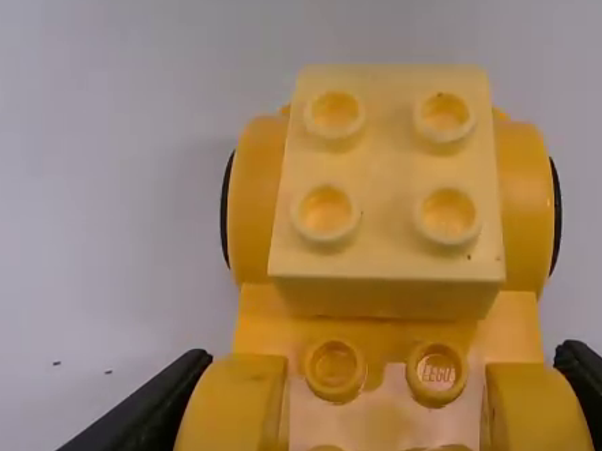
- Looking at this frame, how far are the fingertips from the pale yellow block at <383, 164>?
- approx. 0.04 m
